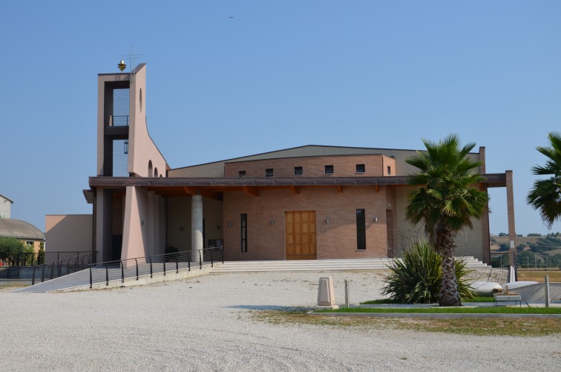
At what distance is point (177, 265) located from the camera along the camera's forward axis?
27.2 metres

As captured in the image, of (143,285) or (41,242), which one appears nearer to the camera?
(143,285)

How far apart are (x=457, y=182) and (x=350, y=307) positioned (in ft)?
13.3

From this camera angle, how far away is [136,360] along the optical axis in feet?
31.3

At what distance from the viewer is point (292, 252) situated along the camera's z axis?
33500 millimetres

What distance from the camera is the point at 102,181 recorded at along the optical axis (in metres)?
30.2

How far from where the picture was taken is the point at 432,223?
627 inches

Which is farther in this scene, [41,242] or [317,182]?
[41,242]

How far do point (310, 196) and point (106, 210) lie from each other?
33.8ft

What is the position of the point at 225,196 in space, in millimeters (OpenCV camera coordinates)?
(-2947, 554, 34281)

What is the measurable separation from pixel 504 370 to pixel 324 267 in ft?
71.1

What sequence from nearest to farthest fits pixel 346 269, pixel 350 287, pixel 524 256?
pixel 350 287 < pixel 346 269 < pixel 524 256

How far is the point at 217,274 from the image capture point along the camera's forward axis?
28953 mm

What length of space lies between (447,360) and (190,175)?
36.1 meters

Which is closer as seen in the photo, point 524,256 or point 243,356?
point 243,356

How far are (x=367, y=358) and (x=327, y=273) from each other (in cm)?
1887

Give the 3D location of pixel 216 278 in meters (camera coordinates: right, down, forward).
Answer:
(-2.70, 3.87, 27.05)

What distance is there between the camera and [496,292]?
17.3m

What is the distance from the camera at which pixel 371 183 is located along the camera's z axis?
104ft

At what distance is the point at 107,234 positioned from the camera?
3222 cm

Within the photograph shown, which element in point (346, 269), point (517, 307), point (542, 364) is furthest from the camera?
point (346, 269)

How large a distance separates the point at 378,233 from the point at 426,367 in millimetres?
23850

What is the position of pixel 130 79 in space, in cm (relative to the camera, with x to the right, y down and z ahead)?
(-753, -536, 3225)
